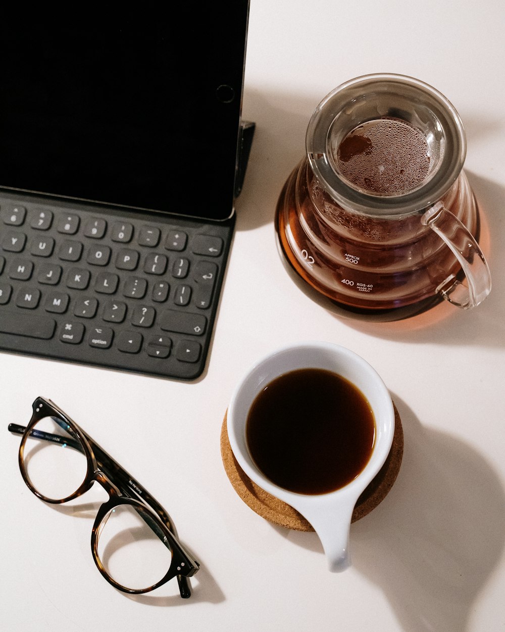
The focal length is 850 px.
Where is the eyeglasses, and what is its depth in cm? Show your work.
Position in the image: (120, 518)
Endpoints: (31, 419), (186, 596)
Span in pixels = sqrt((186 - 31)**2 + (596 - 419)**2) = 235 px
True span ~ 14.0 cm
Distance from the camera = focal length * true span / span in pixels = 850 * 14.0 / 235 = 50.6 cm
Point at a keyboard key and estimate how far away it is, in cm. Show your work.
Position in the image: (183, 322)
Endpoints: (159, 319), (206, 325)
Span in pixels = sqrt((206 - 159)**2 + (325 - 319)**2) = 47 px
True span ~ 2.9 cm
Distance from the camera = focal length * true span / span in pixels = 850 * 2.9 / 47 = 52.4 cm
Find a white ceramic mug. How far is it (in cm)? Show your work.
Position in the image: (348, 495)
Endpoints: (298, 344), (342, 569)
Span in pixels = sqrt((342 - 298)**2 + (569 - 344)**2) = 229 px
True span ~ 12.5 cm
Distance from the camera = focal length * true span / span in pixels = 850 * 12.5 / 229 = 46.4 cm
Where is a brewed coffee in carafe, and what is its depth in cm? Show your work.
Position in the image: (384, 199)
Endpoints: (366, 76), (399, 308)
Span in pixels = sqrt((399 - 366)**2 + (308 - 76)**2) = 234 px
True span ~ 12.8 cm
Distance from the camera = focal length * true span / span in pixels = 850 * 12.8 / 234 = 46.5 cm
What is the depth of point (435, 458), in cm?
50.6
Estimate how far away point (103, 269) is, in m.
0.534
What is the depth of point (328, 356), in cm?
47.8
